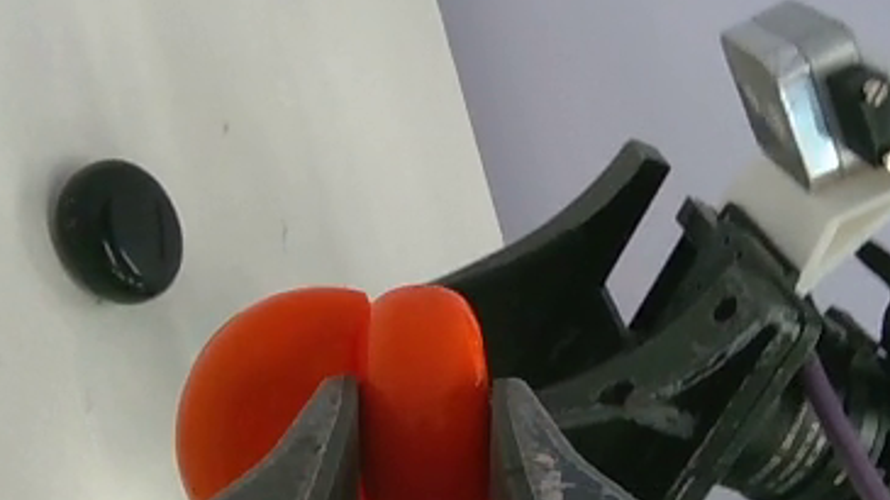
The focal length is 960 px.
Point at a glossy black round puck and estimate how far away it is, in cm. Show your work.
Location: (118, 225)
Edge pixels: (86, 169), (150, 298)
Size in pixels = √((150 - 86)² + (298 - 169)²) = 144 px
True size ≈ 4.6 cm
Depth = focal length · true size / size in pixels = 960 · 4.6 / 144 = 30.7 cm
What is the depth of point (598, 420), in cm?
22.9
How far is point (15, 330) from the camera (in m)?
0.279
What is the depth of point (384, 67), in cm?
63.1
